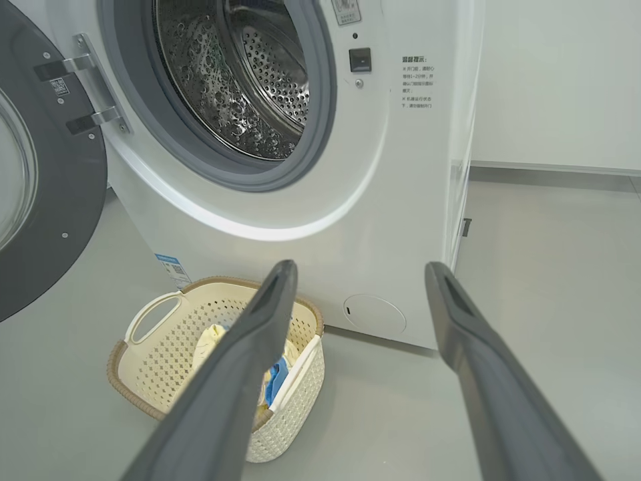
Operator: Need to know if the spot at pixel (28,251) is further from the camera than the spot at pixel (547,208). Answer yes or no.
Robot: no
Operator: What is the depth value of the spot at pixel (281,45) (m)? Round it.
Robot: Estimated at 0.73 meters.
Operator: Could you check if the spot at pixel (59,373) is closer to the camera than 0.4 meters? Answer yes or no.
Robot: no
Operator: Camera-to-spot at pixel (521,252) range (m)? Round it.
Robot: 0.74 meters from the camera.
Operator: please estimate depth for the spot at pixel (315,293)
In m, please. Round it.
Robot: 0.57 meters, roughly.
